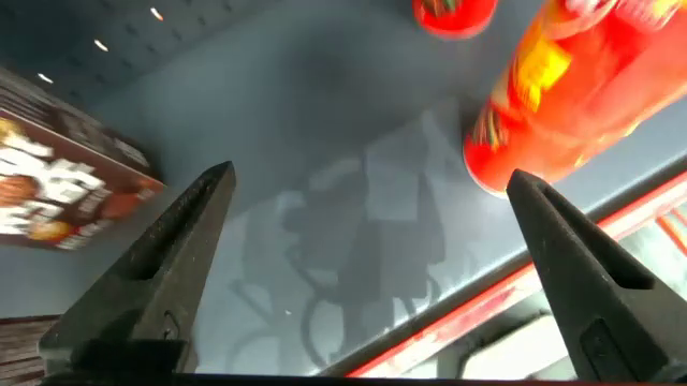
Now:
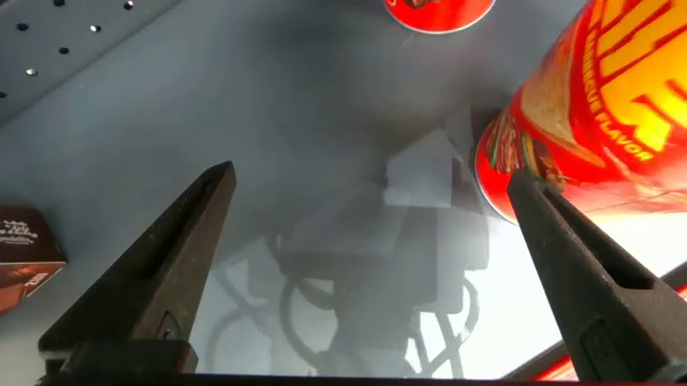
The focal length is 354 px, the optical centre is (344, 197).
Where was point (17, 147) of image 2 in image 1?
[130, 103]
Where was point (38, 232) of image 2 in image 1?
[148, 161]
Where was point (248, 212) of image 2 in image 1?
[309, 153]
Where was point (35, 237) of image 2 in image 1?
[148, 163]
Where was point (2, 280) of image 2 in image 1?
[129, 187]
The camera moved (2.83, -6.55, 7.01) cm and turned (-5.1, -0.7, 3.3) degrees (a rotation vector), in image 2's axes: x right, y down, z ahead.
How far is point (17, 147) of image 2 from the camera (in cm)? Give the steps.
Same point in image 1: (130, 103)
Lens distortion: small
Corrected for the turn = (130, 103) rotated by (5.1, 0.7, -3.3) degrees = (124, 82)
Shift in x = 124 - 17 = 107 px
Pixels from centre = 124 - 344 = -220 px
Depth = (focal length × move right - pixels from centre × move ahead) / shift = (354 × 2.83 - (-220) × 7.01) / 107 = (1001.82 - (-1542.2)) / 107 = 2544.02 / 107 = 23.8 cm
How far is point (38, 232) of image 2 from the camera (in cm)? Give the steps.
Same point in image 1: (148, 161)
Lens distortion: small
Corrected for the turn = (148, 161) rotated by (5.1, 0.7, -3.3) degrees = (149, 141)
Shift in x = 149 - 38 = 111 px
Pixels from centre = 149 - 344 = -195 px
Depth = (focal length × move right - pixels from centre × move ahead) / shift = (354 × 2.83 - (-195) × 7.01) / 111 = (1001.82 - (-1366.95)) / 111 = 2368.77 / 111 = 21.3 cm
